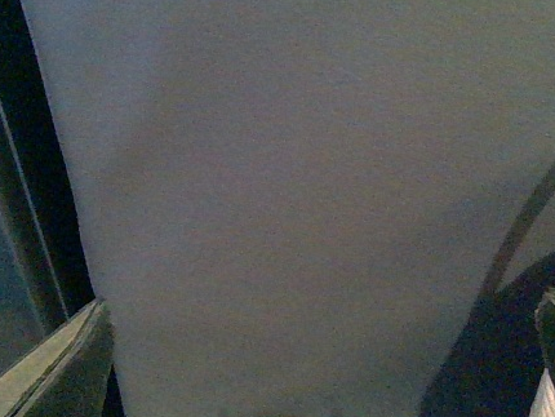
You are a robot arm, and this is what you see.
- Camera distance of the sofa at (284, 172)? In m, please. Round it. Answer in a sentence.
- Along the camera's viewing axis, the sofa at (284, 172) is 0.31 m out.
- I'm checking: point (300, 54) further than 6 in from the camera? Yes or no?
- yes
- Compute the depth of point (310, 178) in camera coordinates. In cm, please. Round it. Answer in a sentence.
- Point (310, 178) appears at a camera distance of 31 cm.
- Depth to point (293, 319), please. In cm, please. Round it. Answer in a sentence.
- The distance between the lens and point (293, 319) is 37 cm.
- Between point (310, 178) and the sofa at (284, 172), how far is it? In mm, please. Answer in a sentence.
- The straight-line distance between the sofa at (284, 172) and point (310, 178) is 16 mm.
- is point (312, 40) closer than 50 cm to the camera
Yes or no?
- yes
